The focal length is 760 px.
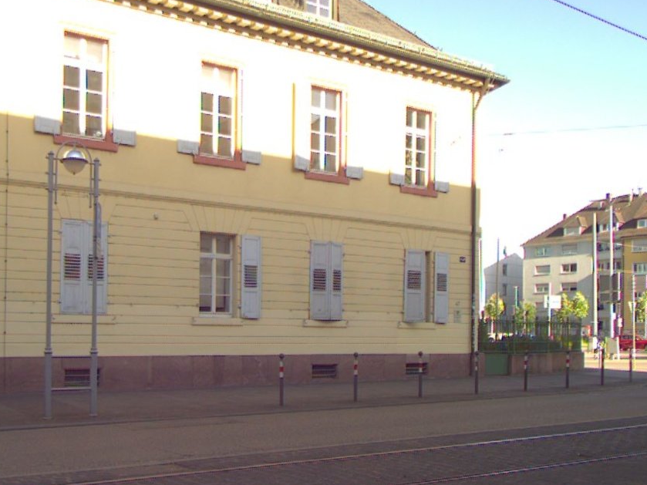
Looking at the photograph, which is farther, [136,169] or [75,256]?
[136,169]

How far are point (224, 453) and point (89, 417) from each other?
443 cm

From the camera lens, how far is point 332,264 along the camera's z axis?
21.0m

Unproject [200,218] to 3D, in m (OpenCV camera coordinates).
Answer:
(-3.02, -0.58, 18.51)

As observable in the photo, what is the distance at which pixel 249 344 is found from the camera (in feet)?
62.8

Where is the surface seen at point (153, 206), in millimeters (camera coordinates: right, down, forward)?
(-4007, -838, 17667)

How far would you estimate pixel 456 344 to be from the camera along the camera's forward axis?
2424 cm

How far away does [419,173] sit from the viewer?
78.6 feet

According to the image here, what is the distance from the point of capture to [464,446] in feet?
31.1

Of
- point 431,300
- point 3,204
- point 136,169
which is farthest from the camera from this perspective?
point 431,300

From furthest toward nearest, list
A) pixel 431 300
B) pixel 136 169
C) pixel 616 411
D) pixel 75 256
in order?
1. pixel 431 300
2. pixel 136 169
3. pixel 75 256
4. pixel 616 411

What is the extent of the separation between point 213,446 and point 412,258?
46.1 ft

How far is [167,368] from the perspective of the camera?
17.5 meters

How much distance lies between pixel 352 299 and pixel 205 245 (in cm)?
464

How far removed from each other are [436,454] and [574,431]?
3186mm

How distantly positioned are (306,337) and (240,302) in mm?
2356

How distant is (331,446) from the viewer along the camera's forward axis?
9.21 m

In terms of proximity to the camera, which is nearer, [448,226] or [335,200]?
[335,200]

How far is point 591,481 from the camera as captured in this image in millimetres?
7293

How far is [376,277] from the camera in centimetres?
2219

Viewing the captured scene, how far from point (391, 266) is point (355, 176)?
110 inches

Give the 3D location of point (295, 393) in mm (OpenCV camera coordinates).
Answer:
(-598, 3159, 16487)

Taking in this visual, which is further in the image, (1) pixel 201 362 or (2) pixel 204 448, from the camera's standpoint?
(1) pixel 201 362
